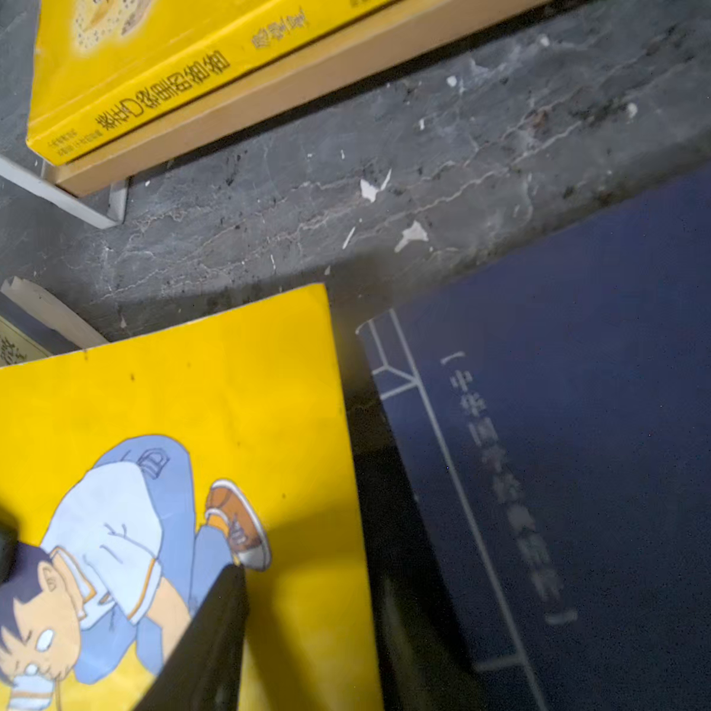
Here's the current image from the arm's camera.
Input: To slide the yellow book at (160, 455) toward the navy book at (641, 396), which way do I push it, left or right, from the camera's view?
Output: right
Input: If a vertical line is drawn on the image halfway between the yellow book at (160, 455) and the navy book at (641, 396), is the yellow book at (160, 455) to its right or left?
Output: left
